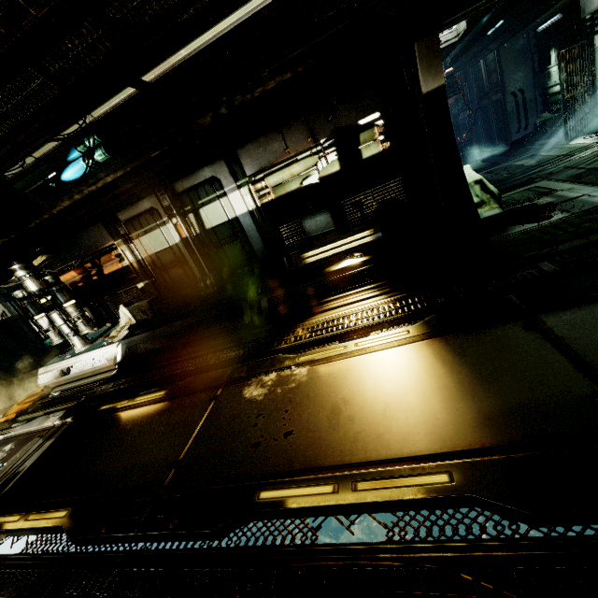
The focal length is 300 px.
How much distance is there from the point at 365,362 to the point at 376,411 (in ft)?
2.41

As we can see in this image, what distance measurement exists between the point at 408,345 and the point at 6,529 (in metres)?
4.69

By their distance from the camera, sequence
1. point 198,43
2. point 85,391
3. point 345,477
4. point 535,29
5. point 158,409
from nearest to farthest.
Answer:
point 345,477
point 158,409
point 198,43
point 85,391
point 535,29

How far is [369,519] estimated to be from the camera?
14.0 feet

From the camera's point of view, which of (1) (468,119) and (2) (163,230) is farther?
(1) (468,119)

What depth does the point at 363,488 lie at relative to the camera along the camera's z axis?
79.4 inches

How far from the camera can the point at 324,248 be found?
571 cm

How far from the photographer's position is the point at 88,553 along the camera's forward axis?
2461mm

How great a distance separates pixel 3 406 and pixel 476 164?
772 inches

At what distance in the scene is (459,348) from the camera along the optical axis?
2896 millimetres

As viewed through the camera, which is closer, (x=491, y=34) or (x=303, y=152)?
(x=303, y=152)

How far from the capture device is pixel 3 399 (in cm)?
791

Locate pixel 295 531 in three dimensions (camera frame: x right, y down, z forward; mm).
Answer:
(-45, 3179, 4094)

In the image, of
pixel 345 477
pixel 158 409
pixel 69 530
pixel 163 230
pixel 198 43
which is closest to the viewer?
pixel 345 477

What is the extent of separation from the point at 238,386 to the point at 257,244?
4062mm

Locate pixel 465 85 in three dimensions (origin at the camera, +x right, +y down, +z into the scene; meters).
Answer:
(8.99, -11.51, 16.12)

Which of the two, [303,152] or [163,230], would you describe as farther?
[163,230]

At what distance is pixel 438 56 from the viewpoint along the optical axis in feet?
11.6

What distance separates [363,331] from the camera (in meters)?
3.91

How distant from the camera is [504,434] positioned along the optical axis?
200 centimetres

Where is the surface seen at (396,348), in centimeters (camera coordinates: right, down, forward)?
(107, 54, 329)

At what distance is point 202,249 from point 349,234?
12.8ft

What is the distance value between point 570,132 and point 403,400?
1394 cm
